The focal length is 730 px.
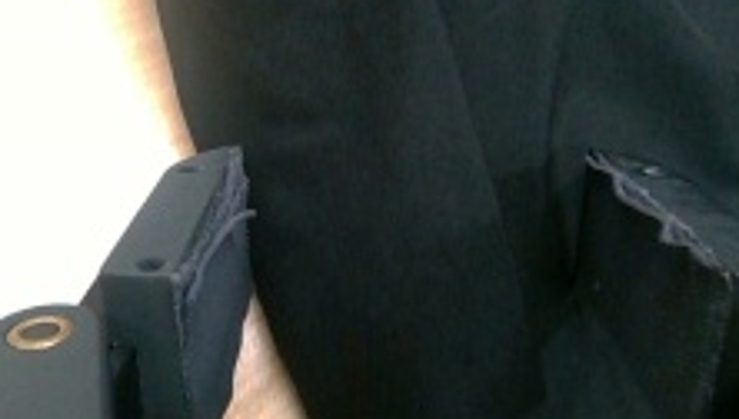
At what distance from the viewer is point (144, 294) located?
6.8 centimetres

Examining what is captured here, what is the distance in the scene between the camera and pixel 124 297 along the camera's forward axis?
0.069 m

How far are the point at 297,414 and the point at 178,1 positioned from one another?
0.059 metres

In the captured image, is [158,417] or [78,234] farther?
[78,234]

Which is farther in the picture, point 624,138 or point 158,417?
point 624,138

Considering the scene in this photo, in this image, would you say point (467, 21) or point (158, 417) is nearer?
point (158, 417)

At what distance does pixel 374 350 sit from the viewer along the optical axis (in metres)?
0.094

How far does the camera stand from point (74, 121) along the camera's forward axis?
0.110m

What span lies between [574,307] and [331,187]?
44mm

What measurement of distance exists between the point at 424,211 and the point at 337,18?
0.029m

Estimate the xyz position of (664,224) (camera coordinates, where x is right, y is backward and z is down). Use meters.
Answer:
(0.033, -0.083, 0.002)

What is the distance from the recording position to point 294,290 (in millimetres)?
95

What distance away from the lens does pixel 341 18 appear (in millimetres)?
98

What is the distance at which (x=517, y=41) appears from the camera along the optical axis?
116 millimetres

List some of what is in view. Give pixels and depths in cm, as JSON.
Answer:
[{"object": "black garment", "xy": [637, 11], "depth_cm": 13.1}]

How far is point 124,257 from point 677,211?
6.1 centimetres

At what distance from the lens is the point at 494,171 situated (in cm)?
11.0

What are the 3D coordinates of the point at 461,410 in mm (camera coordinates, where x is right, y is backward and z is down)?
(12, -94, 26)
